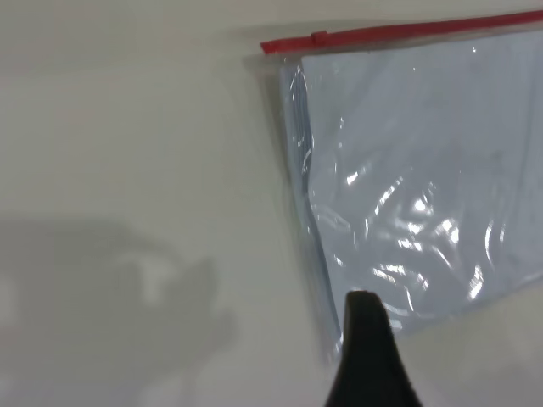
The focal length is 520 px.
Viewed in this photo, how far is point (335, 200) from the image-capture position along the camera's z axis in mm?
399

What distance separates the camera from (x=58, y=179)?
339 millimetres

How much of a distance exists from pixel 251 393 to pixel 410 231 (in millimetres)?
175

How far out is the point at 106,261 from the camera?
0.34 m

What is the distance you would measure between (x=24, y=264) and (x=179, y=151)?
0.12 metres

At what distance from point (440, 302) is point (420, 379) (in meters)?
0.06

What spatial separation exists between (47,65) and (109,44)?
4.3 centimetres

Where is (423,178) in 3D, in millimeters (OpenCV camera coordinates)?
(120, -26, 426)

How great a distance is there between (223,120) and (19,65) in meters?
0.14

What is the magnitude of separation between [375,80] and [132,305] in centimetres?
24.4

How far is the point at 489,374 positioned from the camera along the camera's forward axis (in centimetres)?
43.4

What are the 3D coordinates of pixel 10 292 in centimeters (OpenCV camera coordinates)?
(-16.4, 5.1, 32.3)

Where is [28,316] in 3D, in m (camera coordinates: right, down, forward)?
(-0.154, 0.066, 0.324)

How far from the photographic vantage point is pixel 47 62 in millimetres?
346

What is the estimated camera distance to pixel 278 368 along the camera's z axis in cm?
37.5

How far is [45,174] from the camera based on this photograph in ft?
1.11

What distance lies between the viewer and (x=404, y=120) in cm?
41.8

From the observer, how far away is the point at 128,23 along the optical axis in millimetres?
366
